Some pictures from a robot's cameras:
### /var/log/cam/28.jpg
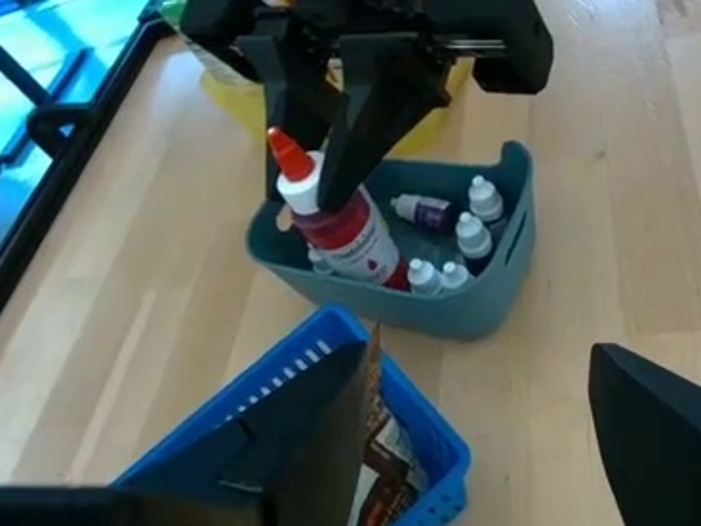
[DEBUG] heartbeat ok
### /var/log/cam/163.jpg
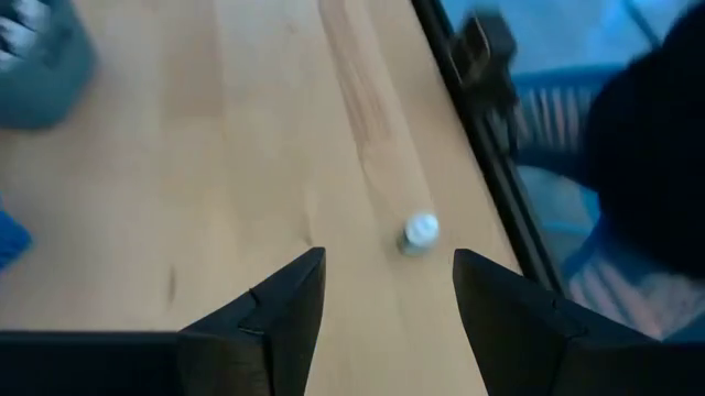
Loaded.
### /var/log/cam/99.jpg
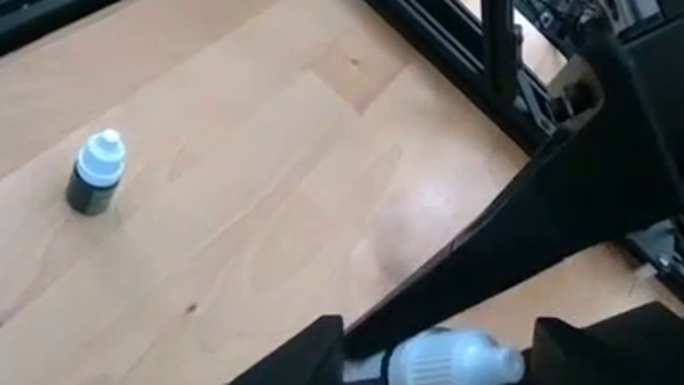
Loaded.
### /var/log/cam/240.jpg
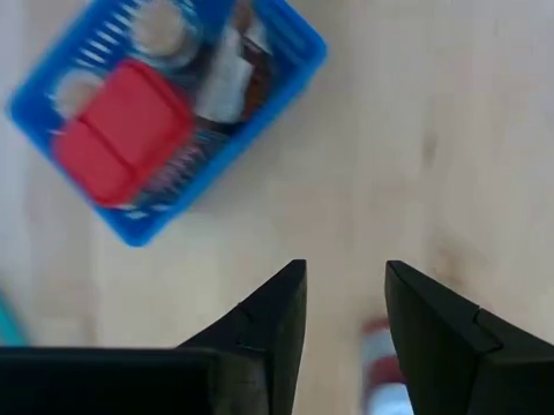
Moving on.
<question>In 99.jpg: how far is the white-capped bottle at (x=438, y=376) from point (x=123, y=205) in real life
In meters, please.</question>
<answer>Roughly 0.216m.</answer>
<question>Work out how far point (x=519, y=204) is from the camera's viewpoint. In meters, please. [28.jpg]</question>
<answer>Approximately 0.297m.</answer>
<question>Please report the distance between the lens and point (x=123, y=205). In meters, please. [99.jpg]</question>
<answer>Close to 0.288m.</answer>
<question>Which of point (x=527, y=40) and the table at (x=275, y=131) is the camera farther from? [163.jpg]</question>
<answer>Point (x=527, y=40) is the farther one.</answer>
